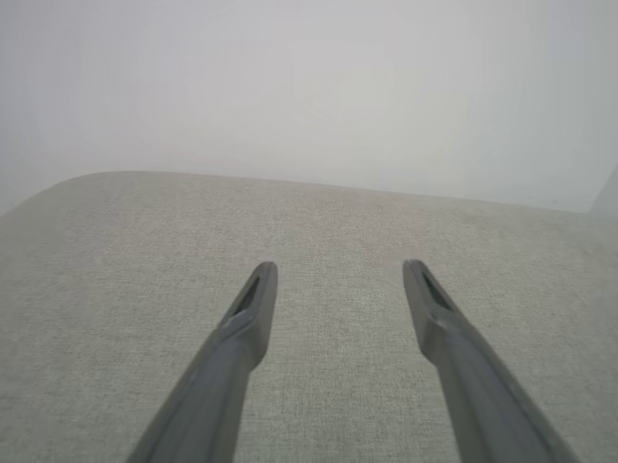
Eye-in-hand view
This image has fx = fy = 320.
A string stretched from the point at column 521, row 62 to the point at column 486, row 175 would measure 222 mm.
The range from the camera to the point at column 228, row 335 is 77 mm.
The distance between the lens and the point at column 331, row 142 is 605 mm.
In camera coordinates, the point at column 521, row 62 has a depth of 522 mm.
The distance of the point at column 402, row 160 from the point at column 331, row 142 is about 149 mm.
